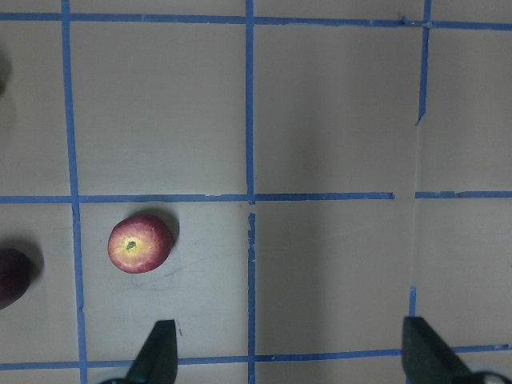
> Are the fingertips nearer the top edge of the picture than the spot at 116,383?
yes
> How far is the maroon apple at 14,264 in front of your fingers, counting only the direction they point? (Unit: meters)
0.299 meters
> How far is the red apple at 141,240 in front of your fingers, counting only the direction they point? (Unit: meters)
0.289 meters
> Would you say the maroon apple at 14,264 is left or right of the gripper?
left
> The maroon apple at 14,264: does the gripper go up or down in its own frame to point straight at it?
down
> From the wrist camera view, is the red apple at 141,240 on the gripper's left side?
yes
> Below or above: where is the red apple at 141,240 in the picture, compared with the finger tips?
above
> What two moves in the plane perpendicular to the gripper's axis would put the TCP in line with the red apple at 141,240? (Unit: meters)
0.157 meters to the left / 0.033 meters down
